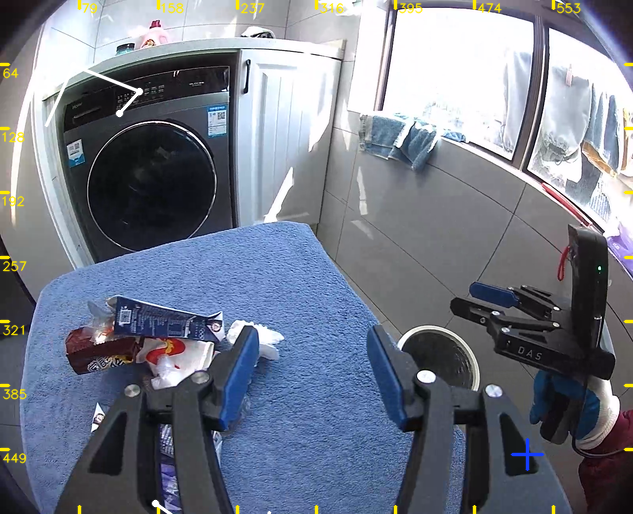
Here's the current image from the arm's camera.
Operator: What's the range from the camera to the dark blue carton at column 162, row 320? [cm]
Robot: 19.9
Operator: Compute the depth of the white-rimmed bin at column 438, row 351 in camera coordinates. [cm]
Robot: 59.8
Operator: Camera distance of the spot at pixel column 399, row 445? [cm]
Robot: 19.3
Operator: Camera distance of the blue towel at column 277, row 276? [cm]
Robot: 36.7
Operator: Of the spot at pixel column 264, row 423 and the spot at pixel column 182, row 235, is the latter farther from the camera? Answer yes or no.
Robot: Yes
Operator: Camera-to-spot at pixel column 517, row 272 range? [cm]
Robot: 43.4
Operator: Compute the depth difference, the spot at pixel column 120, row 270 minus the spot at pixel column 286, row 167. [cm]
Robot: -58.8
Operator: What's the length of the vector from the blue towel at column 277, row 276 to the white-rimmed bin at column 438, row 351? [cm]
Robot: 52.6
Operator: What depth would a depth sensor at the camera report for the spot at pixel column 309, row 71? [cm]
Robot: 68.5
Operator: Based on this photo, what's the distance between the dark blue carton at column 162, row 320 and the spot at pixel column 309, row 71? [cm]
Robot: 92.4
